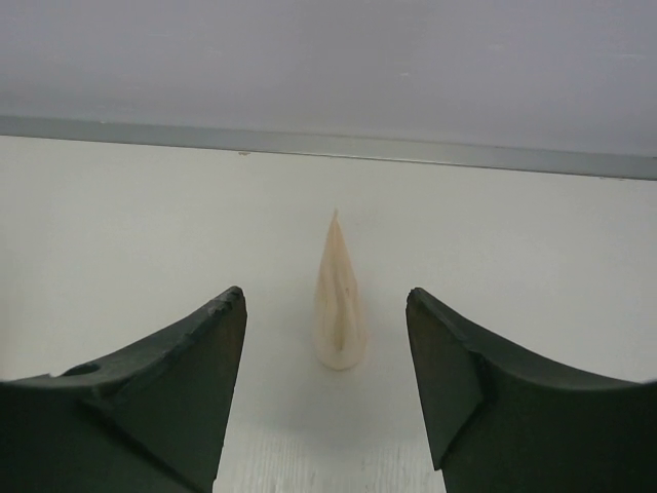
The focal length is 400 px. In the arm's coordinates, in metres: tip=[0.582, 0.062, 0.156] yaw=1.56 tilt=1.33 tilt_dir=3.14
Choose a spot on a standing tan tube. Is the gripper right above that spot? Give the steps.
Standing tan tube: at (339, 308)
Spot straight below the gripper: (334, 359)
Error right in the image: about 0.004 m
Error up in the image: about 0.034 m
Image right, in the arm's axes = (cos(yaw), sin(yaw)) = (cos(1.56), sin(1.56)) = (0.011, 1.000)
Image up, in the arm's axes = (-sin(yaw), cos(yaw)) = (-1.000, 0.011)
Move = error right * image right + error up * image up = 0.004 * (0.011, 1.000) + 0.034 * (-1.000, 0.011) = (-0.034, 0.004) m
New position = tip + move = (0.582, 0.062) + (-0.034, 0.004) = (0.548, 0.066) m
Length of the move = sqrt((-0.034)^2 + 0.004^2) = 0.034 m
Lined up (within 0.02 m)? 0.034 >= 0.02, so no
